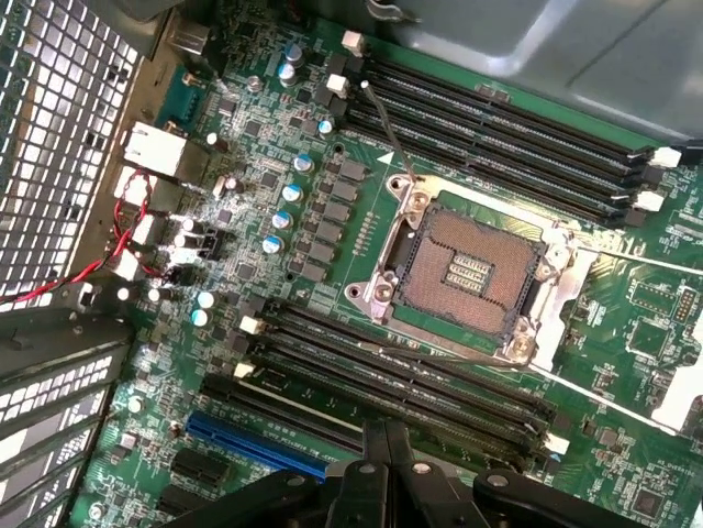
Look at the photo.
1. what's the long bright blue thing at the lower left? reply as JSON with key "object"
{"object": "expansion slot"}
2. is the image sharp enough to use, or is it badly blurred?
Usable, slightly soft
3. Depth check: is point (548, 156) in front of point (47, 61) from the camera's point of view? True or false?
false
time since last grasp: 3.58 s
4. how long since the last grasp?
It has been 3.58 s since the last grasp.
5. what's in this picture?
A view from above into a computer case, showing a green circuit board with an empty processor socket, memory slots and a twisted red and black cable, with a black gripper at the bottom edge.
